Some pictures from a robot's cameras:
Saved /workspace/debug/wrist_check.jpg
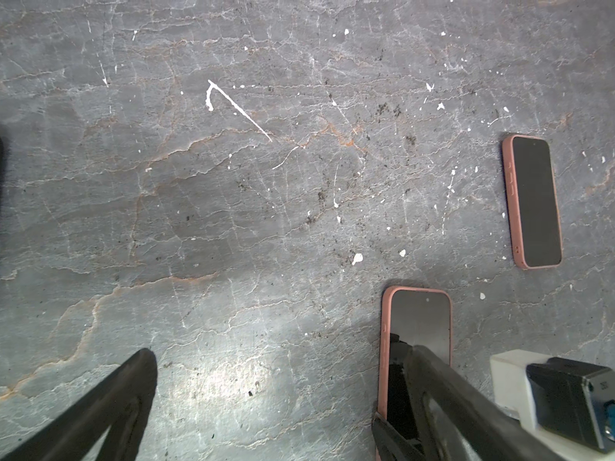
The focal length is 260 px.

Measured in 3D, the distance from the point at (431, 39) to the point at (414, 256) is 9.5 inches.
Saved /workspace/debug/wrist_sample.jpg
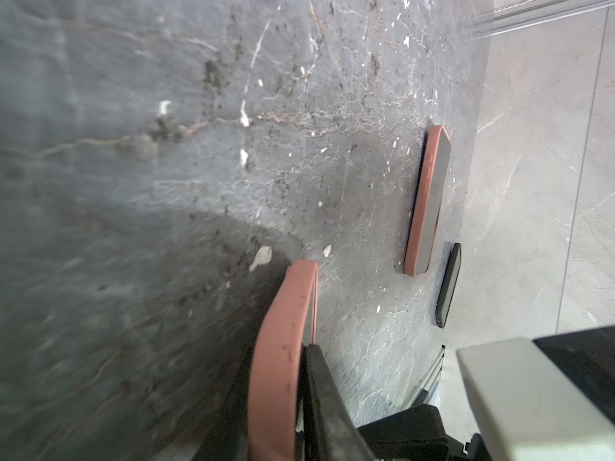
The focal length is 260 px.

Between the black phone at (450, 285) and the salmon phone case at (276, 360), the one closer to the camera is the salmon phone case.
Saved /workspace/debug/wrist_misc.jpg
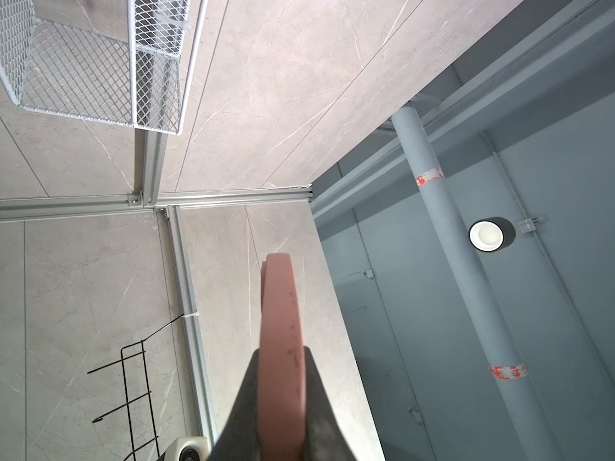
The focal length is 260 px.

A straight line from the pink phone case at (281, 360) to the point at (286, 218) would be 31.8 inches long.
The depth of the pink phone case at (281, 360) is 2.7 inches.
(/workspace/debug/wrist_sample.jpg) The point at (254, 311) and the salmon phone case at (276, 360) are 1.6 inches apart.
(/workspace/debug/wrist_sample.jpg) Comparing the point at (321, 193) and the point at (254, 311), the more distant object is the point at (321, 193).
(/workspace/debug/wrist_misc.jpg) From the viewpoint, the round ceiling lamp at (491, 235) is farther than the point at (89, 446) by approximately 41.8 inches.
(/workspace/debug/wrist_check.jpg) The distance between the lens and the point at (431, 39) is 12.2 inches.
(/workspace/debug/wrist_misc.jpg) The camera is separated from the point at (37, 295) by 18.6 inches.
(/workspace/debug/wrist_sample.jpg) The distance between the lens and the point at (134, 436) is 2.9 inches.
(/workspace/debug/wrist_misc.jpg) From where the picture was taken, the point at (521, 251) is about 87.5 inches away.
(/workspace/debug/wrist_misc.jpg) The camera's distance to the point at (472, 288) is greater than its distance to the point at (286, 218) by 31.9 inches.
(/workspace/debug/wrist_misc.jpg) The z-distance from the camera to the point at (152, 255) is 24.0 inches.
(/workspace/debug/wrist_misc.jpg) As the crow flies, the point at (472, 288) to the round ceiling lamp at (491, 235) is 13.4 inches.
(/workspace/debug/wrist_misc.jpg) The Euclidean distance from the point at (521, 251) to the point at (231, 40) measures 103.2 inches.
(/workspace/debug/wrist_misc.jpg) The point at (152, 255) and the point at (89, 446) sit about 14.0 inches from each other.
